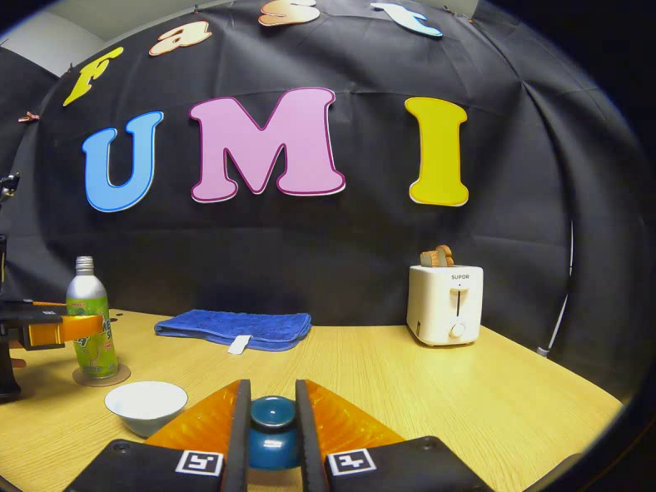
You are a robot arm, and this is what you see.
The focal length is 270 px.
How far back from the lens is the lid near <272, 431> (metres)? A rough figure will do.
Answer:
0.09 m
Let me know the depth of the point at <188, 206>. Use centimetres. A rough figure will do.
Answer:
63 cm
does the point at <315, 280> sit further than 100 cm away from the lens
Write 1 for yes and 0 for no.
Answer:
0
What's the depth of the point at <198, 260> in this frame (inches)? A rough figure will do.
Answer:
25 in
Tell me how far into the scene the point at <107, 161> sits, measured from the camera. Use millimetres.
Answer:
607 mm
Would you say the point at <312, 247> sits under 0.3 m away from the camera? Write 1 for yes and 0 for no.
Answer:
0
